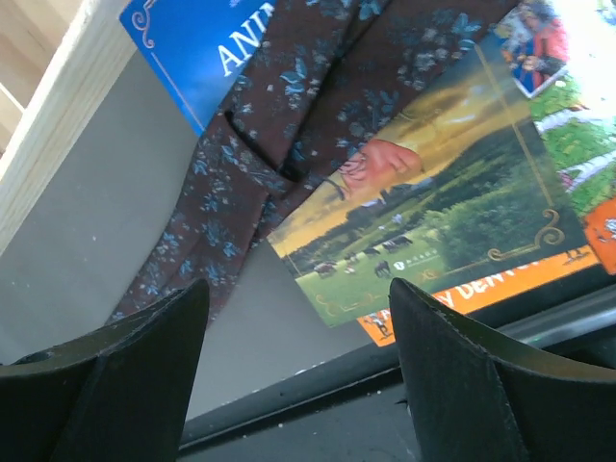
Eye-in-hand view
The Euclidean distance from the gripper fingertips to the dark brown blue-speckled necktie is 9.5 cm.
